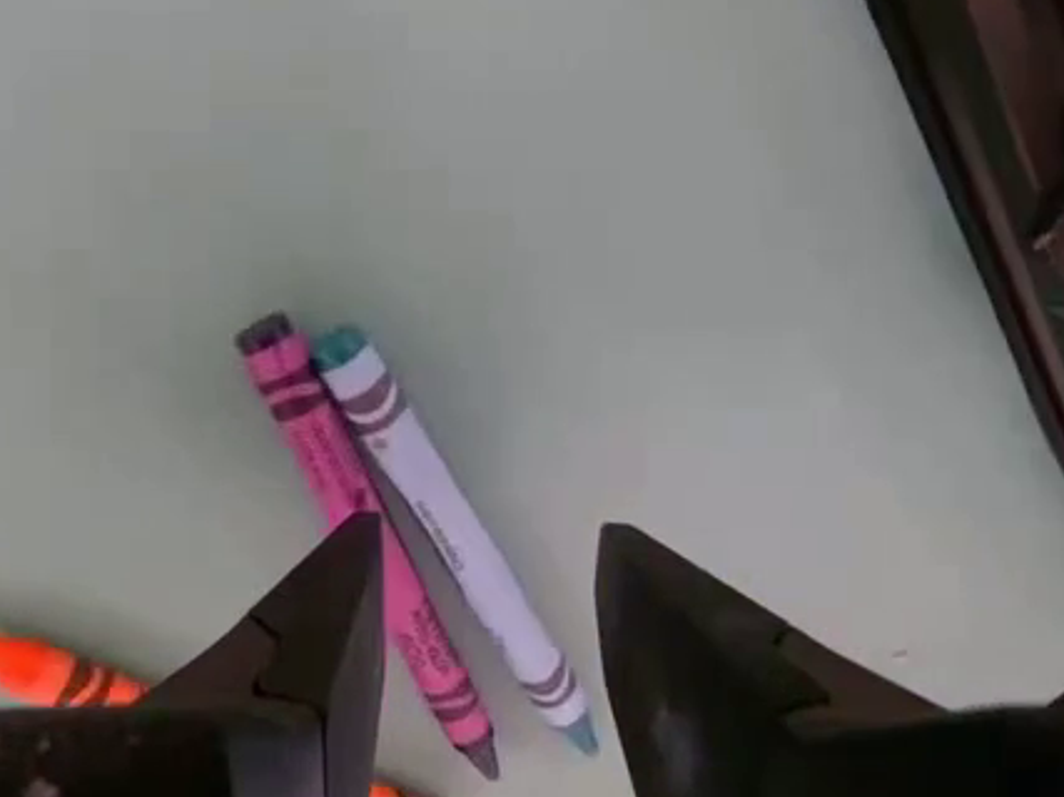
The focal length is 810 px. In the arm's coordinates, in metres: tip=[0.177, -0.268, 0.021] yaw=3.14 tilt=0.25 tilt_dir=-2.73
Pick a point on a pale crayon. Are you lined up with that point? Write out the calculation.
Pale crayon: at (367, 392)
Spot straight below the gripper: (452, 500)
Error right in the image ≈ -0.014 m
Error up in the image ≈ 0.020 m
Image right, in the arm's axes = (cos(yaw), sin(yaw)) = (cos(3.14), sin(3.14)) = (-1.000, 0.002)
Image up, in the arm's axes = (-sin(yaw), cos(yaw)) = (-0.002, -1.000)
Move = error right × image right + error up × image up = -0.014 × (-1.000, 0.002) + 0.020 × (-0.002, -1.000) = (0.014, -0.020) m
Target = tip + move = (0.177, -0.268) + (0.014, -0.020) = (0.191, -0.288) m
Distance to move = √(0.014² + (-0.020)²) = 0.024 m
Lined up (within 0.02 m)? 0.024 ≥ 0.02, so no
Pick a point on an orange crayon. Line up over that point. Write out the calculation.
Orange crayon: at (51, 678)
Spot straight below the gripper: (452, 500)
Error right in the image ≈ -0.064 m
Error up in the image ≈ -0.025 m
Image right, in the arm's axes = (cos(yaw), sin(yaw)) = (cos(3.14), sin(3.14)) = (-1.000, 0.002)
Image up, in the arm's axes = (-sin(yaw), cos(yaw)) = (-0.002, -1.000)
Move = error right × image right + error up × image up = -0.064 × (-1.000, 0.002) + (-0.025) × (-0.002, -1.000) = (0.064, 0.025) m
Target = tip + move = (0.177, -0.268) + (0.064, 0.025) = (0.241, -0.243) m
Distance to move = √(0.064² + 0.025²) = 0.069 m
Lined up already (within 0.02 m)? 0.069 ≥ 0.02, so no
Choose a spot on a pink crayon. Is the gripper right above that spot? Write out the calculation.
Pink crayon: at (272, 344)
Spot straight below the gripper: (452, 500)
Error right in the image ≈ -0.028 m
Error up in the image ≈ 0.027 m
Image right, in the arm's axes = (cos(yaw), sin(yaw)) = (cos(3.14), sin(3.14)) = (-1.000, 0.002)
Image up, in the arm's axes = (-sin(yaw), cos(yaw)) = (-0.002, -1.000)
Move = error right × image right + error up × image up = -0.028 × (-1.000, 0.002) + 0.027 × (-0.002, -1.000) = (0.028, -0.027) m
Target = tip + move = (0.177, -0.268) + (0.028, -0.027) = (0.205, -0.295) m
Distance to move = √(0.028² + (-0.027)²) = 0.039 m
Lined up (within 0.02 m)? 0.039 ≥ 0.02, so no
